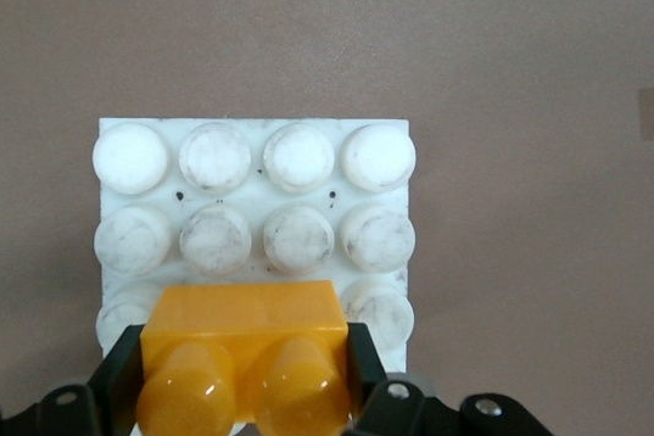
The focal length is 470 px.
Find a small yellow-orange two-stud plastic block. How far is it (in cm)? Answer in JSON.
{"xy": [232, 352], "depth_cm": 14.0}
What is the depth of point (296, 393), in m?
0.13
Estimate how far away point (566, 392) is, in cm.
21.3
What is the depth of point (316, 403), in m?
0.13
